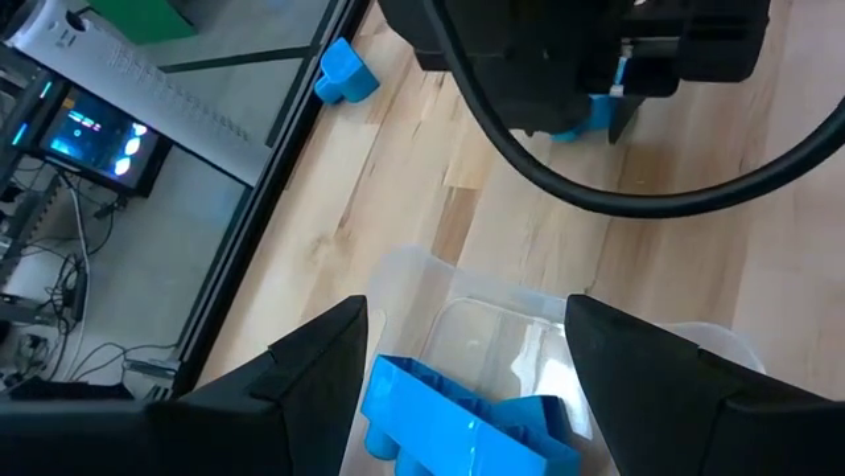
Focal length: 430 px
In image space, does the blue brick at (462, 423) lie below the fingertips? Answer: Yes.
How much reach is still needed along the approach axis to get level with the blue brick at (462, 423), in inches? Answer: 2.8 in.
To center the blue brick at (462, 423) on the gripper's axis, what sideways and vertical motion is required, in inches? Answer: Right by 0.3 in, down by 3.9 in.
